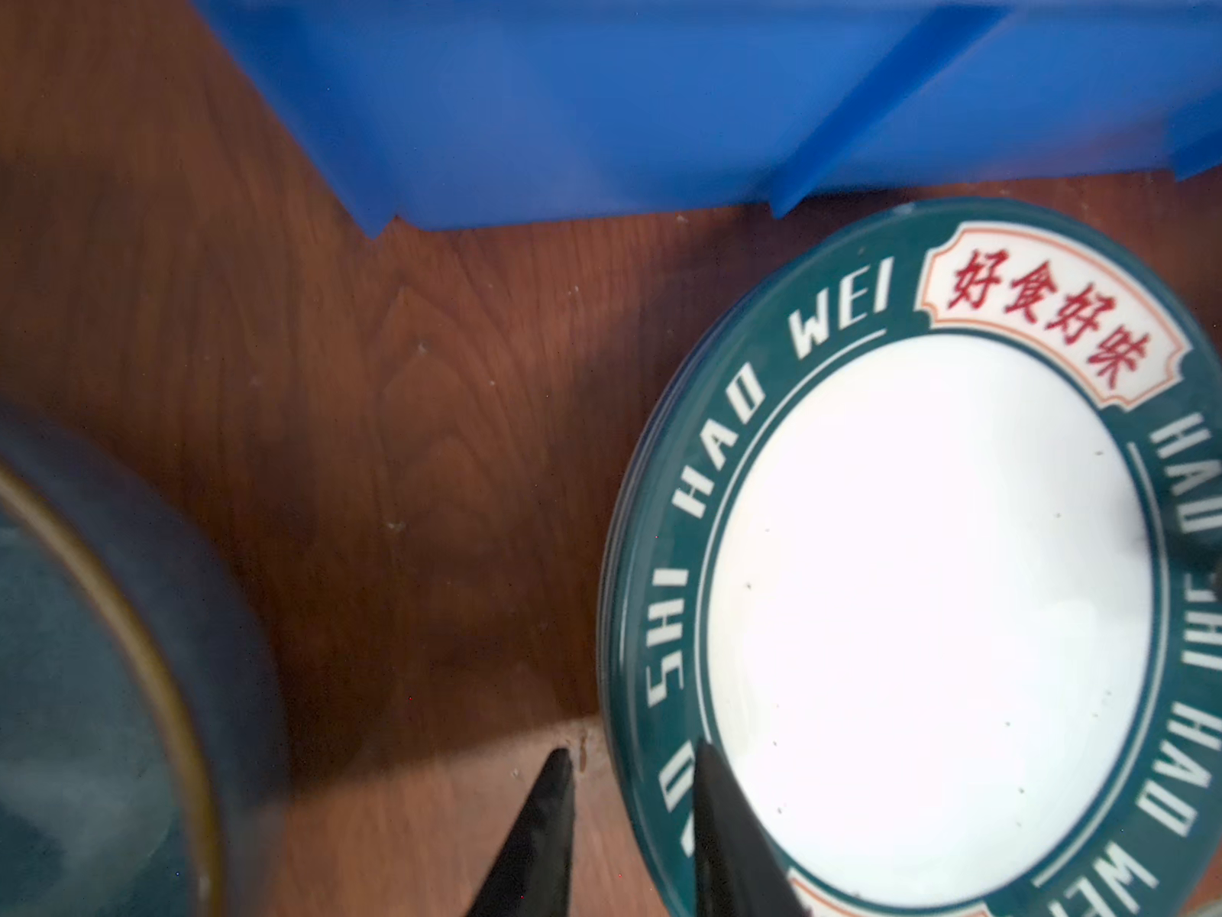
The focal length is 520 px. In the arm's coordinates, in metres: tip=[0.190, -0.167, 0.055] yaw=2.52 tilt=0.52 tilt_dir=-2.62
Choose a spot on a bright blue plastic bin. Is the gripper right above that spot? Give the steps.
Bright blue plastic bin: at (709, 96)
Where the gripper would land: (611, 725)
Offset right in the picture ≈ 0.011 m
Offset up in the picture ≈ 0.111 m
Picture right, in the arm's axes = (cos(yaw), sin(yaw)) = (cos(2.52), sin(2.52)) = (-0.813, 0.582)
Picture up, in the arm's axes = (-sin(yaw), cos(yaw)) = (-0.582, -0.813)
Move = offset right × picture right + offset up × picture up = 0.011 × (-0.813, 0.582) + 0.111 × (-0.582, -0.813) = (-0.074, -0.084) m
Target = tip + move = (0.190, -0.167) + (-0.074, -0.084) = (0.116, -0.251) m
Distance to move = √((-0.074)² + (-0.084)²) = 0.112 m
Lined up (within 0.02 m)? 0.112 ≥ 0.02, so no
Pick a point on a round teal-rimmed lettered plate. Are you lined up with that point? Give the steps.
Round teal-rimmed lettered plate: at (932, 620)
Where the gripper would land: (611, 725)
Offset right in the picture ≈ 0.094 m
Offset up in the picture ≈ 0.012 m
Picture right, in the arm's axes = (cos(yaw), sin(yaw)) = (cos(2.52), sin(2.52)) = (-0.813, 0.582)
Picture up, in the arm's axes = (-sin(yaw), cos(yaw)) = (-0.582, -0.813)
Move = offset right × picture right + offset up × picture up = 0.094 × (-0.813, 0.582) + 0.012 × (-0.582, -0.813) = (-0.083, 0.045) m
Target = tip + move = (0.190, -0.167) + (-0.083, 0.045) = (0.107, -0.122) m
Distance to move = √((-0.083)² + 0.045²) = 0.094 m
Lined up (within 0.02 m)? 0.094 ≥ 0.02, so no
